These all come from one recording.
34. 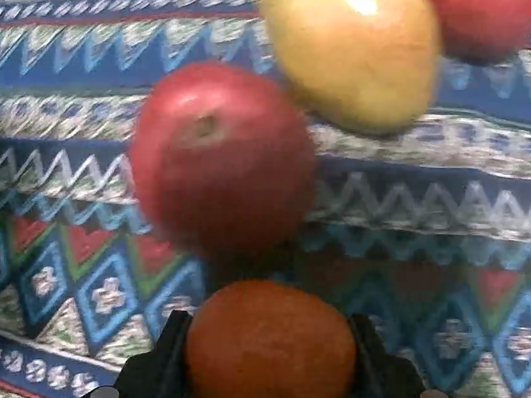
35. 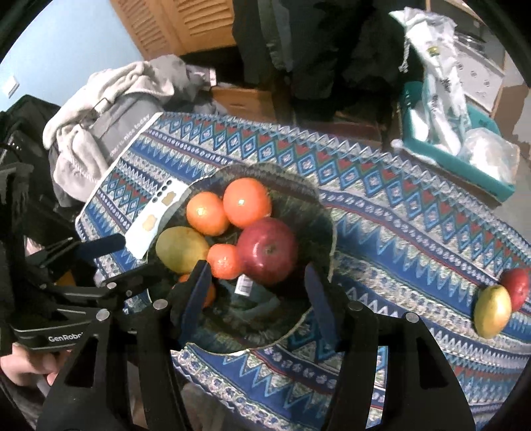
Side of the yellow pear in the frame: left.
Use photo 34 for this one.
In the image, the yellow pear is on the right.
